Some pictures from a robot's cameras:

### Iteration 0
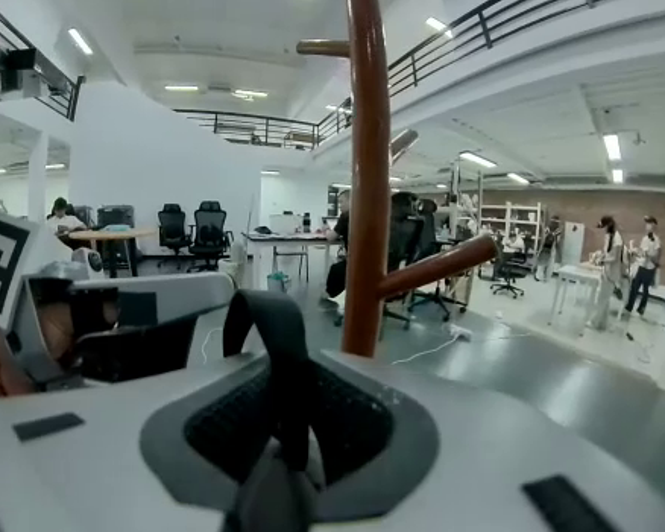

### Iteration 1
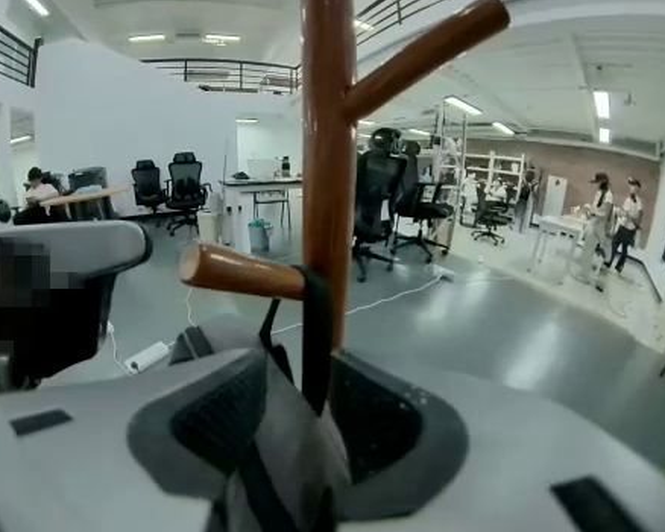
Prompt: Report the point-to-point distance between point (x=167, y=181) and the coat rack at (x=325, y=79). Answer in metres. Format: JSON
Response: {"value_m": 4.26}

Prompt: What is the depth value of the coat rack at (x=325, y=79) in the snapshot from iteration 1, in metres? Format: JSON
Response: {"value_m": 0.10}

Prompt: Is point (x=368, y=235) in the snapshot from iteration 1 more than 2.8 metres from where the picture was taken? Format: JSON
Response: {"value": false}

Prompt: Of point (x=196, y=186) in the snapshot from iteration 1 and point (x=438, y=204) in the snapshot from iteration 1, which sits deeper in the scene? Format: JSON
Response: {"value": "point (x=196, y=186) in the snapshot from iteration 1"}

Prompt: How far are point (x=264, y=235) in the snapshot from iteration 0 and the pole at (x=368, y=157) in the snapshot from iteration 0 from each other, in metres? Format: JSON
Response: {"value_m": 2.13}

